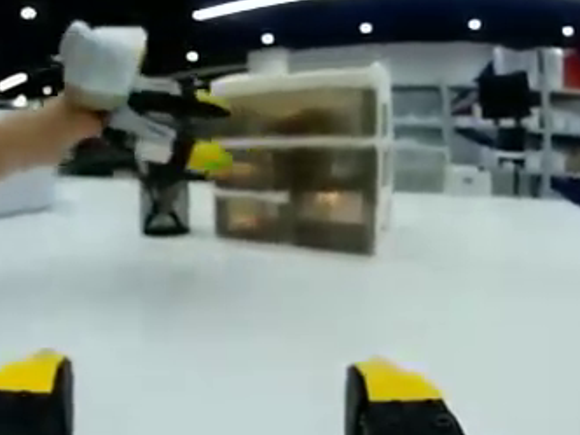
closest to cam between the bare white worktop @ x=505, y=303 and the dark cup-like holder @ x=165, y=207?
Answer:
the bare white worktop
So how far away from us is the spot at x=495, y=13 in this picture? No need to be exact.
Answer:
roughly 384 cm
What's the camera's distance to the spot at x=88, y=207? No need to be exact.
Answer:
roughly 84 cm
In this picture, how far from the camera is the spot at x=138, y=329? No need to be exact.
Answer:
roughly 26 cm
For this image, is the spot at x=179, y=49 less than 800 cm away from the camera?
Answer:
yes
